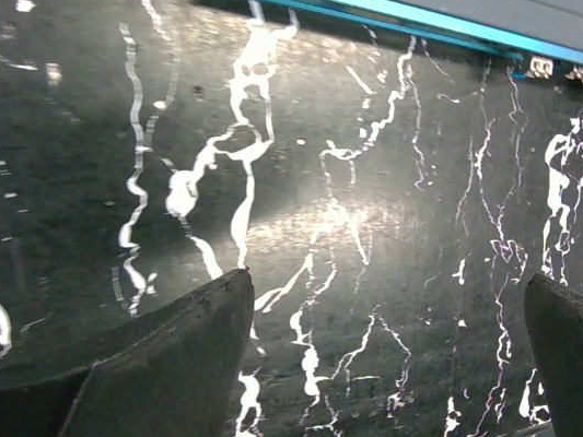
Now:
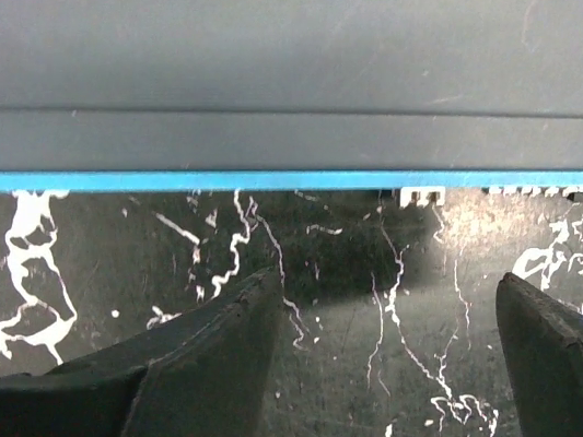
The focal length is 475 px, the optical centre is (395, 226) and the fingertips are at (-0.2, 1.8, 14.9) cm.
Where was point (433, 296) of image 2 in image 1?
[503, 160]
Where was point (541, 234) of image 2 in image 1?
[565, 125]
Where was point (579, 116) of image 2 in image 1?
out of view
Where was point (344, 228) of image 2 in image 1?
[460, 99]
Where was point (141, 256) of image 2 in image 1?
[329, 97]
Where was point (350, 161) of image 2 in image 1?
[523, 29]
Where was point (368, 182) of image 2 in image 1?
[528, 46]
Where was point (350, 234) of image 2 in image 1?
[463, 104]
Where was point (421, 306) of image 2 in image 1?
[495, 167]
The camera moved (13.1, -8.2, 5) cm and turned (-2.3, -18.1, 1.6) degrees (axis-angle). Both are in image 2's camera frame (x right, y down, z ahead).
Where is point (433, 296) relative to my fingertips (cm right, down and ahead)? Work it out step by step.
Match in image 1: (503, 160)
Lens distortion: small
With the camera's turn undone = (503, 160) rotated by (2.3, 18.1, -1.6) degrees = (678, 124)
Disparity in x = 678 − 433 = 245 px
Pixels from centre = 678 − 395 = 283 px
Depth = (focal length × move right − pixels from centre × move ahead) / disparity = (475 × 13.1 − 283 × 5) / 245 = (6222.5 − 1415) / 245 = 4807.5 / 245 = 19.6 cm
Right of the camera = (x − centre x) × depth / focal length = (433 − 395) × 19.6 / 475 = 1.6 cm
Down from the camera = (y − centre y) × depth / focal length = (296 − 226) × 19.6 / 475 = 2.9 cm
Offset = (right, down, depth) − fingertips = (1.6, 2.9, 19.6) − (-0.2, 1.8, 14.9) = (1.8, 1.1, 4.7) cm
If I closed now, would that point be between the fingertips? no
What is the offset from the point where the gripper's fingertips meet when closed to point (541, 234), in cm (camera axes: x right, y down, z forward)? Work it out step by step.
Match in image 1: (565, 125)
Lens distortion: small
With the camera's turn undone = (565, 125) rotated by (2.3, 18.1, -1.6) degrees = (763, 75)
Disparity in x = 763 − 541 = 222 px
Pixels from centre = 763 − 395 = 368 px
Depth = (focal length × move right − pixels from centre × move ahead) / disparity = (475 × 13.1 − 368 × 5) / 222 = (6222.5 − 1840) / 222 = 4382.5 / 222 = 19.7 cm
Right of the camera = (x − centre x) × depth / focal length = (541 − 395) × 19.7 / 475 = 6.1 cm
Down from the camera = (y − centre y) × depth / focal length = (234 − 226) × 19.7 / 475 = 0.3 cm
Offset = (right, down, depth) − fingertips = (6.1, 0.3, 19.7) − (-0.2, 1.8, 14.9) = (6.3, -1.5, 4.8) cm
If I closed now, would that point be between the fingertips? no
